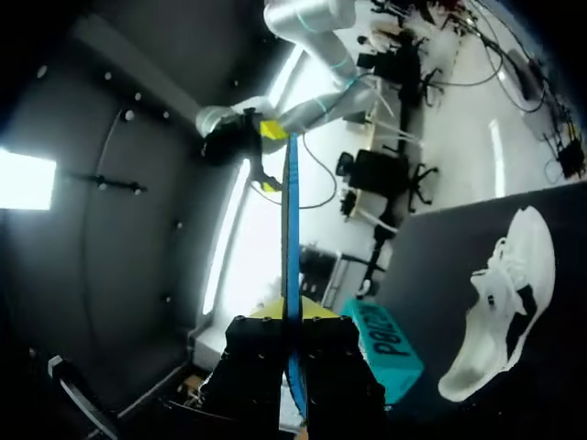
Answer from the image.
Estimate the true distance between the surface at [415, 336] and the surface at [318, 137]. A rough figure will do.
approx. 3.3 metres
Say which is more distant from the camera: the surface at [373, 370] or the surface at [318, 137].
the surface at [318, 137]
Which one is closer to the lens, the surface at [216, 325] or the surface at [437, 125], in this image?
the surface at [437, 125]
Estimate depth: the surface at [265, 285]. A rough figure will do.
approx. 3.2 metres
